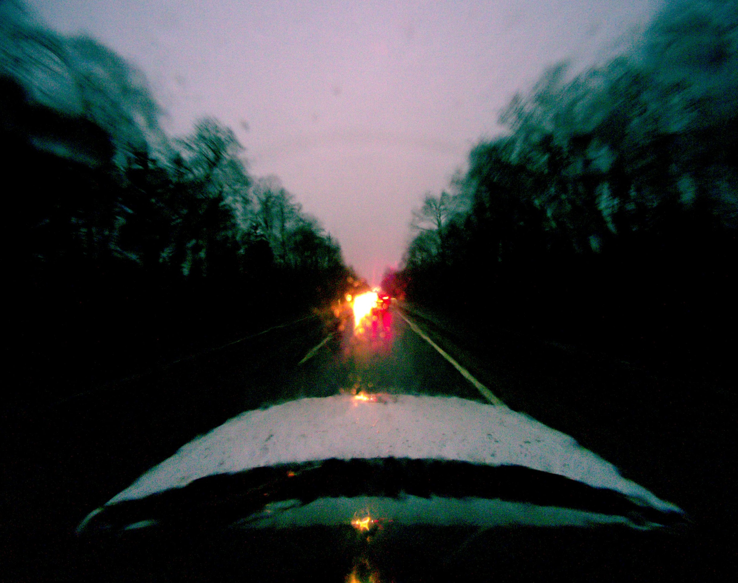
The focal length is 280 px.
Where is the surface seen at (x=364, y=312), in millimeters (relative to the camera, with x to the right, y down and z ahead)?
(-870, 1930, 24196)

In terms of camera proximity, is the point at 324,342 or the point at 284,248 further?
the point at 284,248

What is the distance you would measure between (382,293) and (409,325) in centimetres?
1122

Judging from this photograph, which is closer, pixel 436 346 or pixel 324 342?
pixel 436 346

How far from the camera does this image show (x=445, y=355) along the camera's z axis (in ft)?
21.5

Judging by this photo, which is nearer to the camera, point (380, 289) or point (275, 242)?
point (380, 289)

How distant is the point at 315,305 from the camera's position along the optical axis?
45.6 m

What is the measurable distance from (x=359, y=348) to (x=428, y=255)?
5221 cm

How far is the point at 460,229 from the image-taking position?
25.8 m

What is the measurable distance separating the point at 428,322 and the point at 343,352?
788cm

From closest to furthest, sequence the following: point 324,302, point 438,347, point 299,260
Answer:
1. point 438,347
2. point 299,260
3. point 324,302

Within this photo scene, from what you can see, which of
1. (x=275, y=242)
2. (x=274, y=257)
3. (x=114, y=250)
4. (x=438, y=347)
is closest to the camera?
(x=438, y=347)

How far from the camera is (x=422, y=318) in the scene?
1722 cm

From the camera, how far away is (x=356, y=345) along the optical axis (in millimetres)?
8068

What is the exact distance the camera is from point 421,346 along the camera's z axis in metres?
7.88

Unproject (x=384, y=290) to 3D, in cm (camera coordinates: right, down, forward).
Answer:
(88, 8, 2426)

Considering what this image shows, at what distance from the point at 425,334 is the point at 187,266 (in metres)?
19.1

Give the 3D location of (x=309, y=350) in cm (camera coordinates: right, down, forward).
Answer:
(-168, 155, 718)

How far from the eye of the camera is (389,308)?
2419 cm

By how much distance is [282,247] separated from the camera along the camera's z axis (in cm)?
4197

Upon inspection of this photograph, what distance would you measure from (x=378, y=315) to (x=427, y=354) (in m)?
17.7

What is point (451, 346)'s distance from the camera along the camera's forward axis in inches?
309

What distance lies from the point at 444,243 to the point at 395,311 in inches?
587
